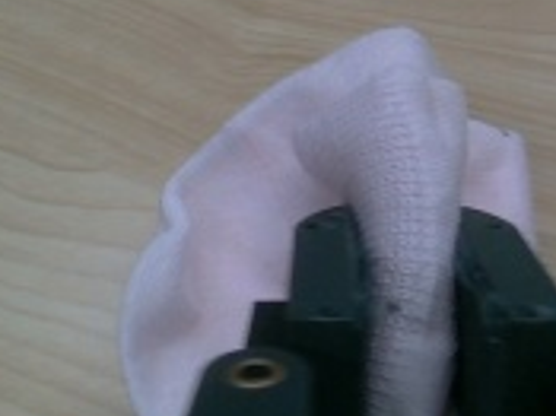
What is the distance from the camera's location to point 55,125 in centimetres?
18.6

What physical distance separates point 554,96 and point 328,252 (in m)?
0.115

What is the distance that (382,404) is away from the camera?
7.2cm

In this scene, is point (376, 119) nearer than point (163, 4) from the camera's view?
Yes

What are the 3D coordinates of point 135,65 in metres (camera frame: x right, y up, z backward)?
(-0.038, 0.039, -0.194)

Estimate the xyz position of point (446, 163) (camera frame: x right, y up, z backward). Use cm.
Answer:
(2.0, 0.5, -8.0)

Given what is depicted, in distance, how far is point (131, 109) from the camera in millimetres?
185

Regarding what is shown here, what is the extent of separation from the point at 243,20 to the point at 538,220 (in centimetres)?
10.0

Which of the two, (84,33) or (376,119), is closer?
(376,119)

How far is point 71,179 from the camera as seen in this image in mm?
175

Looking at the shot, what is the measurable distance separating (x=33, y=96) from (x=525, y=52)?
0.430ft

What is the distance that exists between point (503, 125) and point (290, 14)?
0.069m

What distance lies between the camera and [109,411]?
0.459 ft

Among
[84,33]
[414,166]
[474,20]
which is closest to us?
[414,166]

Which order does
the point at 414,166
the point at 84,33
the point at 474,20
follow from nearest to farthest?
the point at 414,166 < the point at 474,20 < the point at 84,33

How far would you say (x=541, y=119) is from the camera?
0.162 metres

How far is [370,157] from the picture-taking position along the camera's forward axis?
0.083 meters

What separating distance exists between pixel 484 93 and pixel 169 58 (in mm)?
85

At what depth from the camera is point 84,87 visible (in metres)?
0.192

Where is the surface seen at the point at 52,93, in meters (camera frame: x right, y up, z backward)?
(-0.060, 0.031, -0.193)

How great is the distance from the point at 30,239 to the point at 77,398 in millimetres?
43

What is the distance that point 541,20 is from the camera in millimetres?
179

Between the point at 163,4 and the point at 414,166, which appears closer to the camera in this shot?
the point at 414,166
